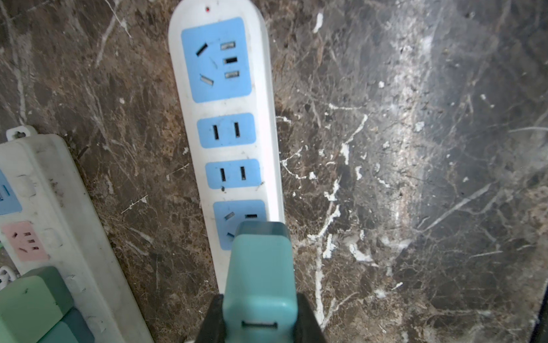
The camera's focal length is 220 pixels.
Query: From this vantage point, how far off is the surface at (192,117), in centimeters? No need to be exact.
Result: 12 cm, roughly.
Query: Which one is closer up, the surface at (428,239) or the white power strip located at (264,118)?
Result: The white power strip located at (264,118) sits closer.
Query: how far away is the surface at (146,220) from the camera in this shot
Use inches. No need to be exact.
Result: Its depth is about 7 in.
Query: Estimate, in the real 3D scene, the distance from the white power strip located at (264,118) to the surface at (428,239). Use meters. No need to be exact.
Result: About 0.14 m.
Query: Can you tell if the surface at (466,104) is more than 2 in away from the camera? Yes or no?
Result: yes
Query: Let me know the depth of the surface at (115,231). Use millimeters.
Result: The surface at (115,231) sits about 190 mm away.
